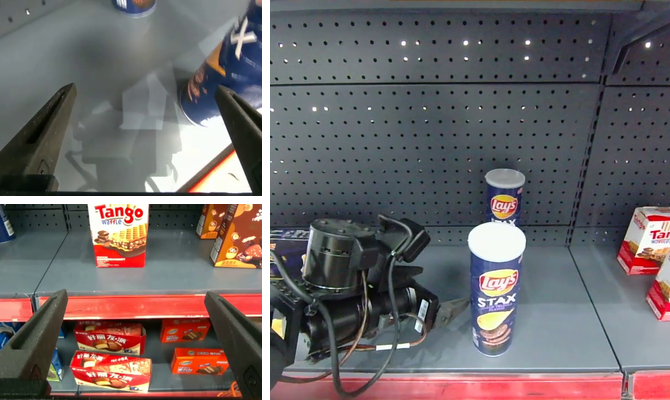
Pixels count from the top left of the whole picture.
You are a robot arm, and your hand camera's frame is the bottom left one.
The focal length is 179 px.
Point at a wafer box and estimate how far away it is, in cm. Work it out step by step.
Location: (116, 233)
Endpoints: (91, 235), (147, 235)
Size in the image = 147 - 91 = 56 px
True size ~ 11.0 cm
Distance = focal length * true size / size in the image = 179 * 11.0 / 56 = 35.2 cm
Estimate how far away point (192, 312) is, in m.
0.34
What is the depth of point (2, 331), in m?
0.66
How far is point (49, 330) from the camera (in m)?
0.09
